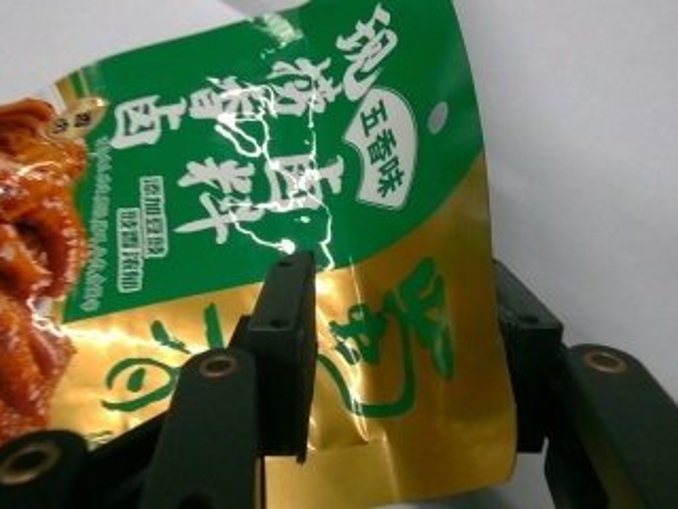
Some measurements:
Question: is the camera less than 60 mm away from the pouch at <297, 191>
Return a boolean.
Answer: False

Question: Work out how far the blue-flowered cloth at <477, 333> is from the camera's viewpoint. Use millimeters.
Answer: Blue-flowered cloth not found.

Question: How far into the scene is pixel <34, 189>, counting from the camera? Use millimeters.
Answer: 152 mm.

